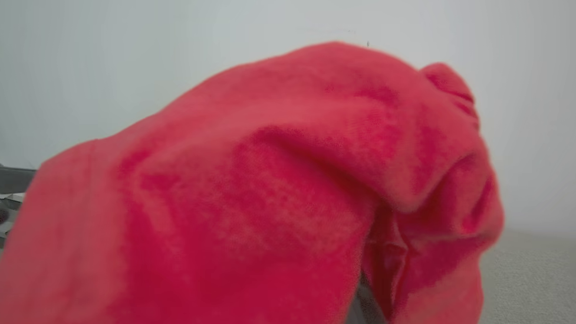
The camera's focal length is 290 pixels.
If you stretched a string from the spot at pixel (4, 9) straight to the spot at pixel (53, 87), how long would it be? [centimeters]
~19.9 cm

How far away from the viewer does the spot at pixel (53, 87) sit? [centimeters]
Close to 72.9 cm.

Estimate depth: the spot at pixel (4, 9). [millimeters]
Roughly 685 mm from the viewpoint.

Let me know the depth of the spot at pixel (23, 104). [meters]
Roughly 0.773 m.

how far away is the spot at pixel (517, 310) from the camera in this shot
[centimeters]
Its depth is about 30.1 cm.

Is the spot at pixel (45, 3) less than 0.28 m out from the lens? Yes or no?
no

